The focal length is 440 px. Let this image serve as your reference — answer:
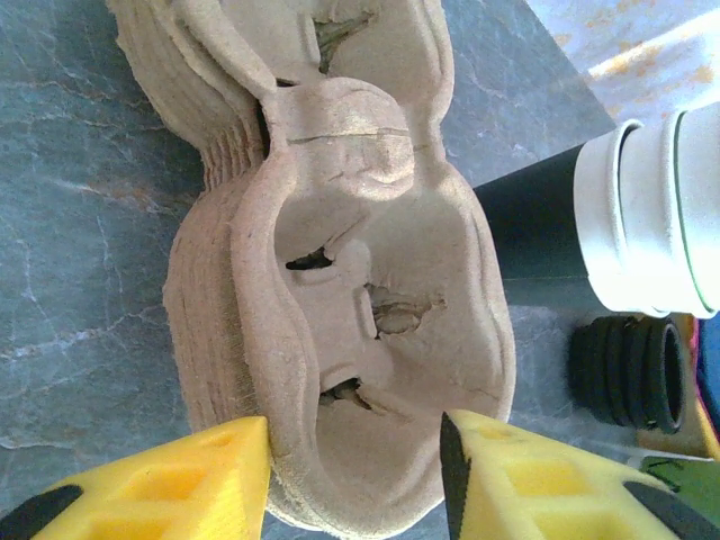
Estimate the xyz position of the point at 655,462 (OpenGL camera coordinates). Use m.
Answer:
(0.309, -0.197, -0.450)

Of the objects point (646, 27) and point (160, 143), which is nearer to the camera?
point (160, 143)

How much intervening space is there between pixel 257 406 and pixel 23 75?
12.9 centimetres

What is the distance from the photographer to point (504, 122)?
343mm

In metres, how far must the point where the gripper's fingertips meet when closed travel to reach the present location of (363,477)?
0.034

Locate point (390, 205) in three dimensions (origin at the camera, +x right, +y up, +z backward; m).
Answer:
(0.012, 0.022, -0.147)

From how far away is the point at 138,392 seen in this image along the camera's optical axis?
5.93 inches

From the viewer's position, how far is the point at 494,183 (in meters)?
0.232

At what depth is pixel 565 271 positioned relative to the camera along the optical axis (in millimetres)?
191

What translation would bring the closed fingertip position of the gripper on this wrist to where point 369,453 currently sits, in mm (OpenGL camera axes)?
(3, -19, -35)

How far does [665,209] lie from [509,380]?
83 mm

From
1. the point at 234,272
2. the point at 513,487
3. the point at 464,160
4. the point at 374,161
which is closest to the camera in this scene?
the point at 513,487

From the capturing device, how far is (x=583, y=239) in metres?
0.179

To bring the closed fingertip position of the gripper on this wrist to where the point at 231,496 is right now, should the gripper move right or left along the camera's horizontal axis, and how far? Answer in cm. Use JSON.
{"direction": "left", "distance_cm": 1.9}

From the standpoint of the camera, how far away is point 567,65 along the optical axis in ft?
1.472

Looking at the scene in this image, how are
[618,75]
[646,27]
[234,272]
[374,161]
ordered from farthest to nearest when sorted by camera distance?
[618,75]
[646,27]
[374,161]
[234,272]

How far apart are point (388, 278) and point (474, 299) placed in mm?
33

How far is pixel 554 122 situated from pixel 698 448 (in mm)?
338

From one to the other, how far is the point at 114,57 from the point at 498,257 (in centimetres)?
18.0

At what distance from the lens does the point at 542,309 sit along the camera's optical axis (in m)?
0.351

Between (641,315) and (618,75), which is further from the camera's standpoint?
(618,75)

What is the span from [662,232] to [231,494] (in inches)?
6.52

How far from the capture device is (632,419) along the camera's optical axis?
333mm

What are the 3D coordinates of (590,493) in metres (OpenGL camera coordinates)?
(0.032, -0.030, -0.060)

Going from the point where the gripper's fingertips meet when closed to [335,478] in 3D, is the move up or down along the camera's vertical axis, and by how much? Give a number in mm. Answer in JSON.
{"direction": "down", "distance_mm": 19}

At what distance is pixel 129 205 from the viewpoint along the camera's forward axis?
6.11 inches
